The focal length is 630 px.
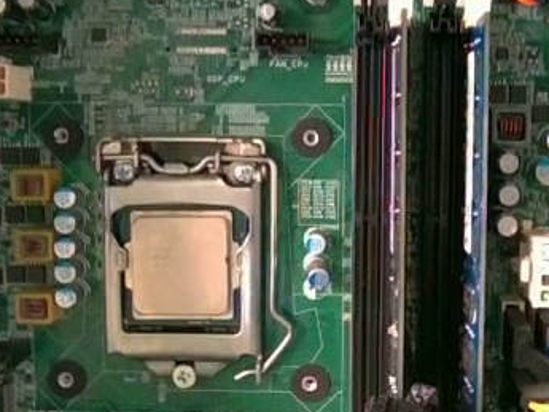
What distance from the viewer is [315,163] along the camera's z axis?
0.625ft

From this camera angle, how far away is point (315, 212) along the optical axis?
0.19 m

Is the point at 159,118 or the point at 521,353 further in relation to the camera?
the point at 159,118

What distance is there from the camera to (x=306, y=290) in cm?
19.4

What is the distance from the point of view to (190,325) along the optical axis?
0.20m

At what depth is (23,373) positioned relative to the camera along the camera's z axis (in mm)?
209

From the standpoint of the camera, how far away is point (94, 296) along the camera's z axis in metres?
0.20

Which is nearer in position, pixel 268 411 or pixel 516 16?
pixel 516 16

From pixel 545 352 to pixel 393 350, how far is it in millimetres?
43

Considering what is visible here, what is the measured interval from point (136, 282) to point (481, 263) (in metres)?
0.10

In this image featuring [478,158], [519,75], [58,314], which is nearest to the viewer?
[478,158]

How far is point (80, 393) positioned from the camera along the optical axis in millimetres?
207

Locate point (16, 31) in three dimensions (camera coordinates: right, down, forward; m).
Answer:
(-0.076, -0.052, 0.195)

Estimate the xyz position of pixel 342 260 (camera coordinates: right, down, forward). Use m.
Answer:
(0.021, 0.016, 0.193)

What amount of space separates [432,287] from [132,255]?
0.09 metres

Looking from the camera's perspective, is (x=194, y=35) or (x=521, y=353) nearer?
(x=521, y=353)

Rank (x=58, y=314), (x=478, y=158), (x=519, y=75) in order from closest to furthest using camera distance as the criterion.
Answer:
(x=478, y=158) → (x=519, y=75) → (x=58, y=314)

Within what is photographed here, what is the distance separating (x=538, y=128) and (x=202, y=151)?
0.332 feet

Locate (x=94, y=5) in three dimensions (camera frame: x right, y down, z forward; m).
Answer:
(-0.054, -0.060, 0.195)

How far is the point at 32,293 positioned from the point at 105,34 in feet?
0.26

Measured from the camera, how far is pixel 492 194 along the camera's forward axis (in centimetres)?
17.7

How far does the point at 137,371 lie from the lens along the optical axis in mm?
204

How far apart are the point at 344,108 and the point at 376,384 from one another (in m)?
0.08
